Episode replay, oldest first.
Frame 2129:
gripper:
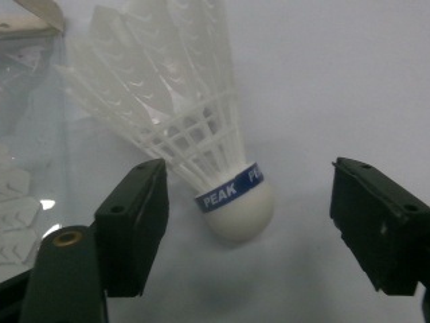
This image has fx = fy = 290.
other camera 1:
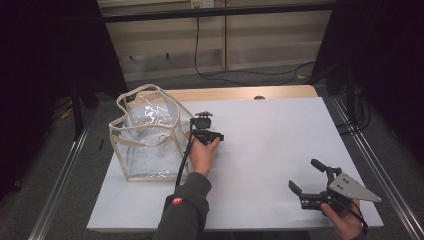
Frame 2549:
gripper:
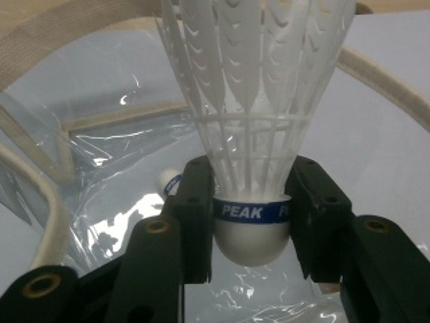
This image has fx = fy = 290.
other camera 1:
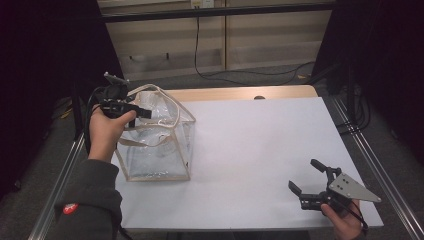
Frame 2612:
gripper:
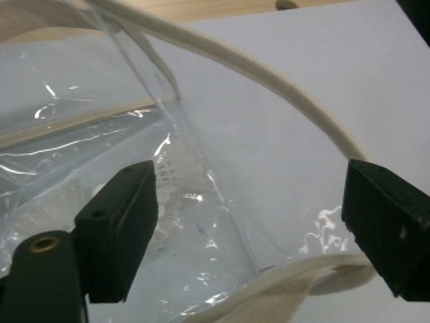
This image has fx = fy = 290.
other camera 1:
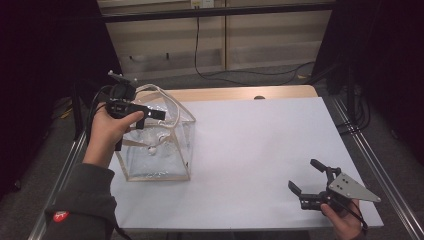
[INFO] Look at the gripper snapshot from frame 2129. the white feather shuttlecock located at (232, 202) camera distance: 0.09 meters
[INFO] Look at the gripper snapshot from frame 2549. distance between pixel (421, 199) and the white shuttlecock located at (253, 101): 0.38 meters
